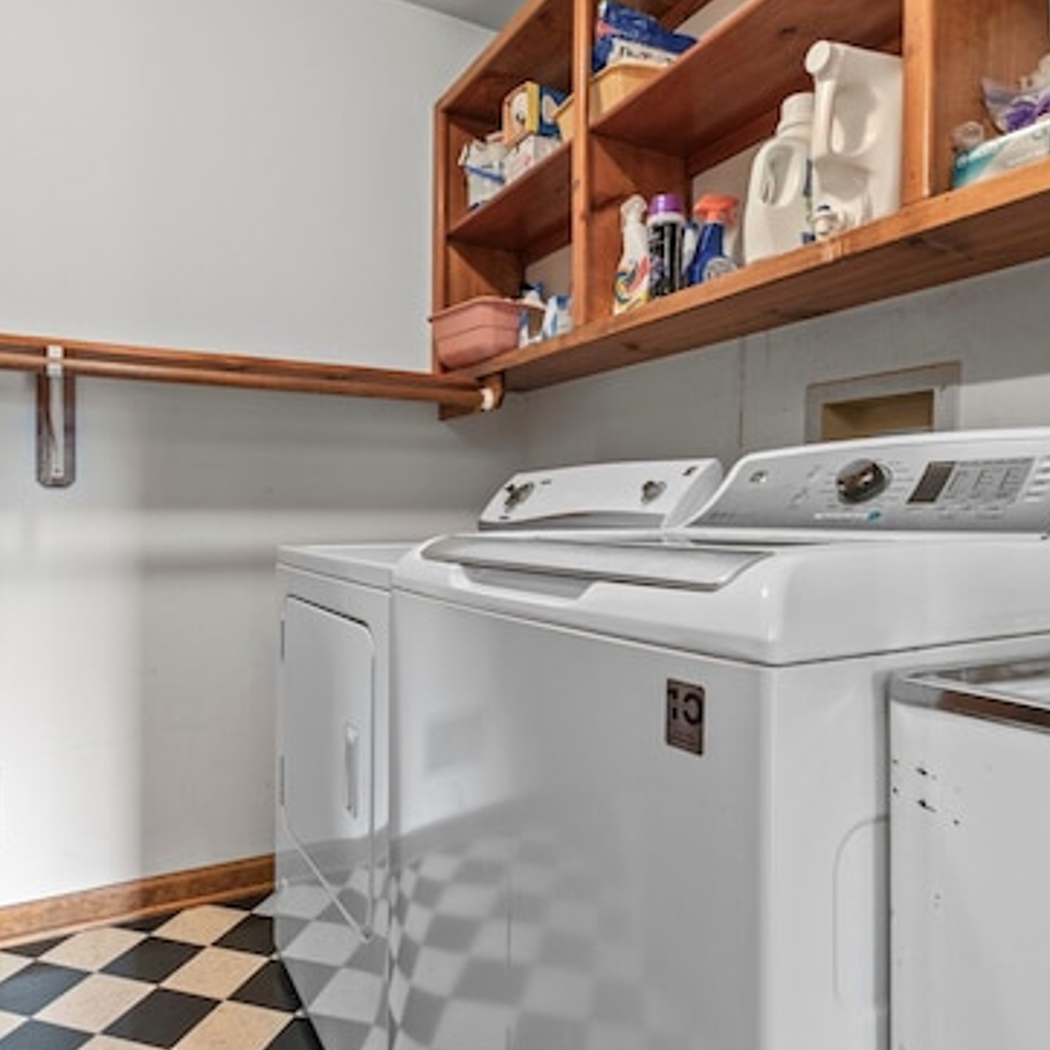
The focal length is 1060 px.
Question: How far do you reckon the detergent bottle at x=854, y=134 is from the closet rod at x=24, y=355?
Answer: 5.3 feet

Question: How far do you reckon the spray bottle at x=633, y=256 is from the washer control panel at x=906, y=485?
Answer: 2.9 feet

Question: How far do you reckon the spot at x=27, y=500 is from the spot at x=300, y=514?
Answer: 2.1 feet

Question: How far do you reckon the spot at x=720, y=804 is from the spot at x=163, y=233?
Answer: 6.7 feet

